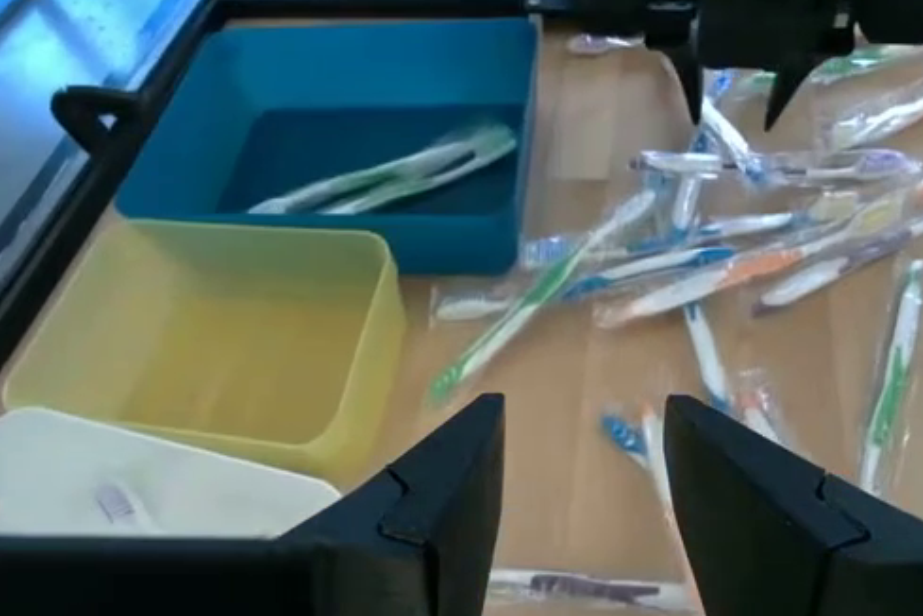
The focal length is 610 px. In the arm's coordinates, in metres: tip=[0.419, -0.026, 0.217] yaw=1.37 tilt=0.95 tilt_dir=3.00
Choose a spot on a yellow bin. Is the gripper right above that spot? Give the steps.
Yellow bin: at (216, 342)
Going straight down, the gripper lands at: (583, 614)
Error right in the picture: about -0.228 m
Error up in the picture: about 0.160 m
Picture right, in the arm's axes = (cos(yaw), sin(yaw)) = (cos(1.37), sin(1.37)) = (0.199, 0.980)
Picture up, in the arm's axes = (-sin(yaw), cos(yaw)) = (-0.980, 0.199)
Move = error right * picture right + error up * picture up = -0.228 * (0.199, 0.980) + 0.160 * (-0.980, 0.199) = (-0.202, -0.192) m
Target = tip + move = (0.419, -0.026) + (-0.202, -0.192) = (0.217, -0.218) m
Distance to move = sqrt((-0.202)^2 + (-0.192)^2) = 0.279 m
Lined up (within 0.02 m)? 0.279 >= 0.02, so no
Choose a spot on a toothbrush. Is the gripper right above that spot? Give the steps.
Toothbrush: at (503, 333)
Going straight down, the gripper lands at: (583, 614)
Error right in the picture: about -0.041 m
Error up in the picture: about 0.150 m
Picture right, in the arm's axes = (cos(yaw), sin(yaw)) = (cos(1.37), sin(1.37)) = (0.199, 0.980)
Picture up, in the arm's axes = (-sin(yaw), cos(yaw)) = (-0.980, 0.199)
Move = error right * picture right + error up * picture up = -0.041 * (0.199, 0.980) + 0.150 * (-0.980, 0.199) = (-0.155, -0.010) m
Target = tip + move = (0.419, -0.026) + (-0.155, -0.010) = (0.264, -0.036) m
Distance to move = sqrt((-0.155)^2 + (-0.010)^2) = 0.155 m
Lined up (within 0.02 m)? 0.155 >= 0.02, so no
